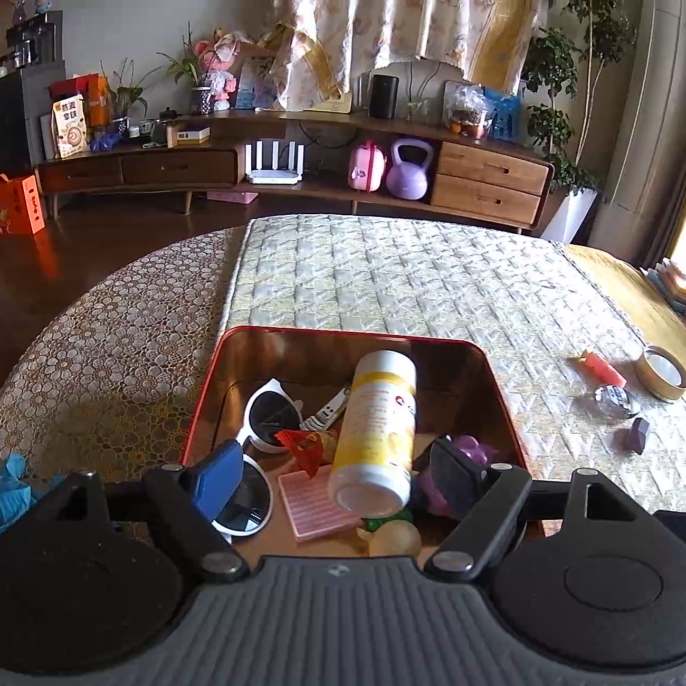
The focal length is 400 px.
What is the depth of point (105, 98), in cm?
146.5
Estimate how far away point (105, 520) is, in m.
0.067
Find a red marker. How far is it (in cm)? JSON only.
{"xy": [600, 367], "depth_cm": 34.2}
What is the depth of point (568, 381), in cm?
33.8
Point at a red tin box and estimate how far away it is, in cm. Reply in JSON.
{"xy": [341, 338], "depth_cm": 26.6}
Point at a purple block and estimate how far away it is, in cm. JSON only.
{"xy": [638, 436], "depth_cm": 27.0}
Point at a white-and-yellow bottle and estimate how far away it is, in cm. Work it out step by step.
Location: (379, 428)
Endpoints: (340, 431), (414, 438)
Apparent span = √((414 - 340)² + (438 - 431)²) = 74 px
Real span ≈ 4.3 cm
Distance = focal length × real span / apparent span = 400 × 4.3 / 74 = 23.2 cm
